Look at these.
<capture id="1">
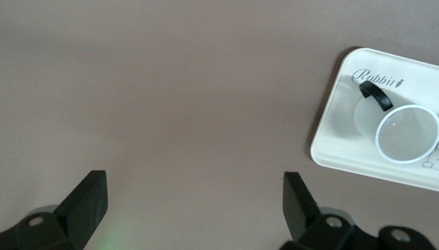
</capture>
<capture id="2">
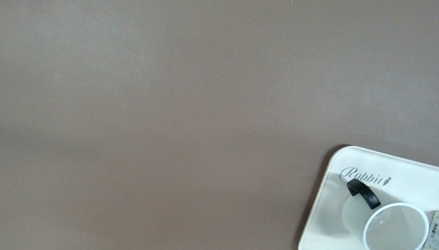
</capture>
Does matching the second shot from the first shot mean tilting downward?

no

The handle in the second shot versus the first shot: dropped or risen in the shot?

dropped

